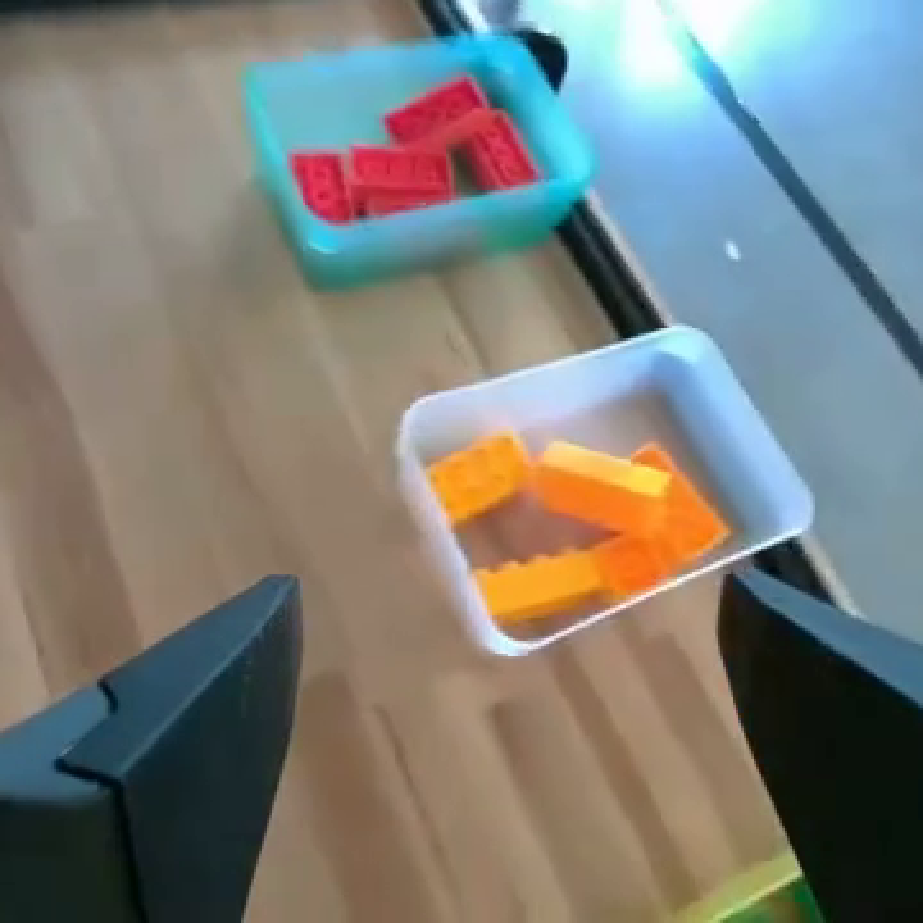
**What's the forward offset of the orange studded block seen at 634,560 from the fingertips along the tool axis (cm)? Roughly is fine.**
Still 29cm.

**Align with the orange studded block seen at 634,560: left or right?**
It's right for the orange studded block seen at 634,560.

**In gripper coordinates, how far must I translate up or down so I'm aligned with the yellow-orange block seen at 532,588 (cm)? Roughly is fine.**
For the arm to point straight at the yellow-orange block seen at 532,588, its up/down shift in the gripper frame is 14cm down.

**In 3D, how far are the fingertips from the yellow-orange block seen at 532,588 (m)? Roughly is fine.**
Around 0.30m, I'd say.

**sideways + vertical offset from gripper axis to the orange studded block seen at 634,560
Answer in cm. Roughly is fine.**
Aligning the claw with the orange studded block seen at 634,560 in the gripper frame takes 9cm right and 14cm down.

